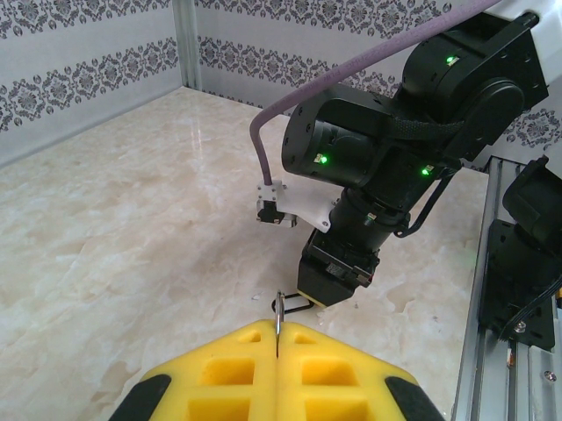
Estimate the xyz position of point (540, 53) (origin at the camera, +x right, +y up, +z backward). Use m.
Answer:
(0.159, 0.096, -0.205)

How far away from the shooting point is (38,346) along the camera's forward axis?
0.33m

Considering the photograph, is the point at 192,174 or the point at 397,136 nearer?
the point at 397,136

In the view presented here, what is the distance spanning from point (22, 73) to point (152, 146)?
23.8cm

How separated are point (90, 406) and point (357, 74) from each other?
68.9 cm

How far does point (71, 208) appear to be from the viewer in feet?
1.60

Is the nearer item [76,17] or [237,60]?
[76,17]

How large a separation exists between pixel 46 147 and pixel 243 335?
2.300 ft

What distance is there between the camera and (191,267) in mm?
418

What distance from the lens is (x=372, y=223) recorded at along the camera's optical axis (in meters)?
0.28

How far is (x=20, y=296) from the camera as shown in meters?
0.38

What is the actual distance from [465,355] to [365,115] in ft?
0.90

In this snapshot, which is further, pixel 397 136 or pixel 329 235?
pixel 329 235

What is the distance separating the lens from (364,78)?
2.286 ft

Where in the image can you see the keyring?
(277,311)

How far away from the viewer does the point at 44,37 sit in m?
0.59

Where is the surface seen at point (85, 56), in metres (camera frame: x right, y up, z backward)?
(-0.365, 0.303, -0.659)

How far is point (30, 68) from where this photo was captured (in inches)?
22.96
